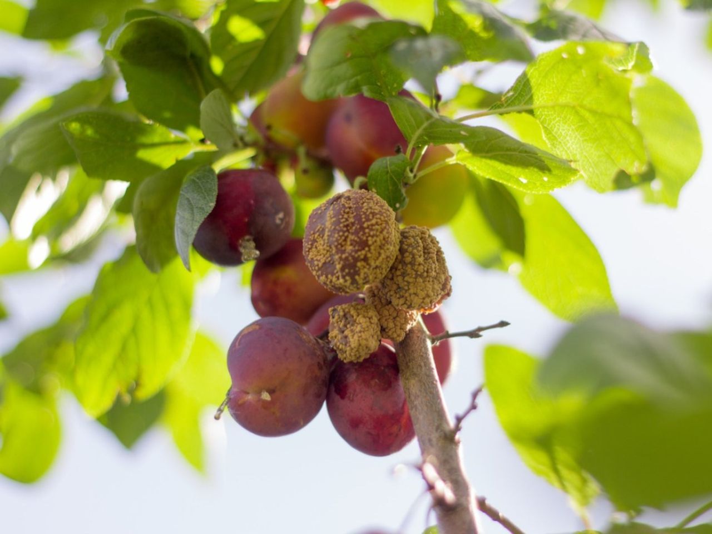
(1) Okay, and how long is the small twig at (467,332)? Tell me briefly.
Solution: Around 0.028 m, longest side.
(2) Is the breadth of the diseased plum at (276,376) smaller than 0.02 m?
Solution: no
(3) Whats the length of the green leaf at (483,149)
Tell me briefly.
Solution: Best guess, 0.071 m.
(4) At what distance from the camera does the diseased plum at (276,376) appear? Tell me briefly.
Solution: Close to 0.390 m.
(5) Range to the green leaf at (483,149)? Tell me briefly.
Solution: Its depth is about 0.410 m.
